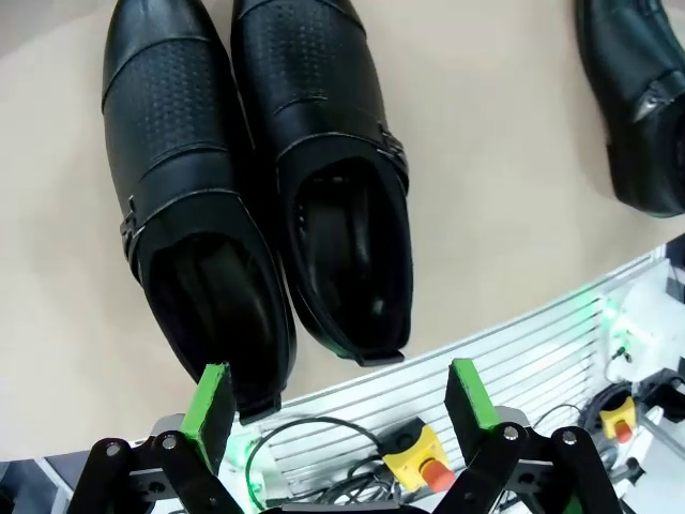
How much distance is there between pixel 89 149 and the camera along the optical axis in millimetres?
212

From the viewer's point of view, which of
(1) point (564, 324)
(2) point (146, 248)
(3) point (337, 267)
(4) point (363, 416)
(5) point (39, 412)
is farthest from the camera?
(1) point (564, 324)

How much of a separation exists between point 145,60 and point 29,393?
0.928ft

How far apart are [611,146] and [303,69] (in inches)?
12.72

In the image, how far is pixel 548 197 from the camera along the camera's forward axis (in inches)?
12.39

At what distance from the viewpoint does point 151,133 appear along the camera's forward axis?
164 mm

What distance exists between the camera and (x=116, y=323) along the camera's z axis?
0.817 ft

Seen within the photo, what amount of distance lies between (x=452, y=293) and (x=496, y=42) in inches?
8.39

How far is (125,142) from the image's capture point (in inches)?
6.75

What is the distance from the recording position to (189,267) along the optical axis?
168 mm

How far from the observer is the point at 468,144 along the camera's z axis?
0.280 m

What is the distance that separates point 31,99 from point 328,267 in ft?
0.775

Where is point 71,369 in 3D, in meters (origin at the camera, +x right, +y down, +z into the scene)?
(-0.215, 0.085, 0.247)

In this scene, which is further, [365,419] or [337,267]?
[365,419]

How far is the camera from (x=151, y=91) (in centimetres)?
16.7

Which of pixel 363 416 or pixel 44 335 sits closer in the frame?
pixel 44 335

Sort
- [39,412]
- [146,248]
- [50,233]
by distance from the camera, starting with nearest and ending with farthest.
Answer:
1. [146,248]
2. [50,233]
3. [39,412]

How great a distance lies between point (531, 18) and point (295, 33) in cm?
22.4

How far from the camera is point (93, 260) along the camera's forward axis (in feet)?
0.763

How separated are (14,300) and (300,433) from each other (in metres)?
0.384

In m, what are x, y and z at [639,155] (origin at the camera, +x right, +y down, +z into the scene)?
(0.275, -0.099, 0.274)

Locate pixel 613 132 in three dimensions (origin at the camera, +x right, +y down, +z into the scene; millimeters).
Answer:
(266, -128, 299)

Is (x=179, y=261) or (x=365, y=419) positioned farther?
(x=365, y=419)
